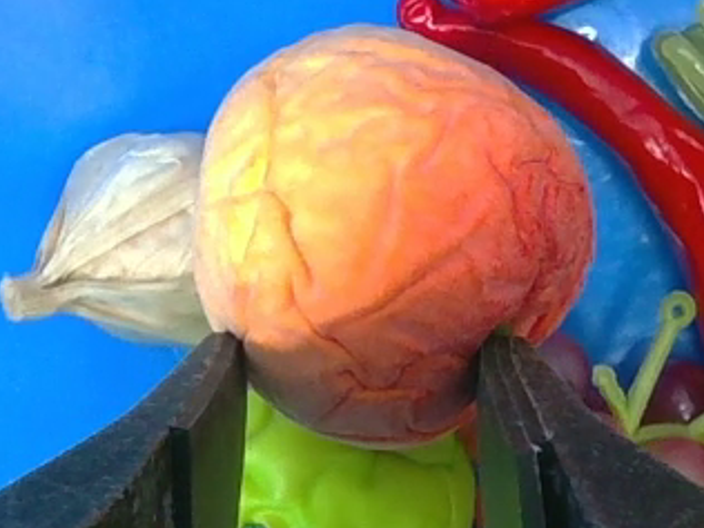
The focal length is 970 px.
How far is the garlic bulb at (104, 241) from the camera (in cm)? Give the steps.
True size ≈ 3.7 cm
Opposite edges: (104, 143), (104, 328)
Apparent size = 328 − 143 = 185 px
Depth = focal length × true size / apparent size = 970 × 3.7 / 185 = 19.4 cm
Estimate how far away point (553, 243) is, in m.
0.14
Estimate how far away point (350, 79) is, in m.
0.14
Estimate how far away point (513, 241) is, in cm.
13.5
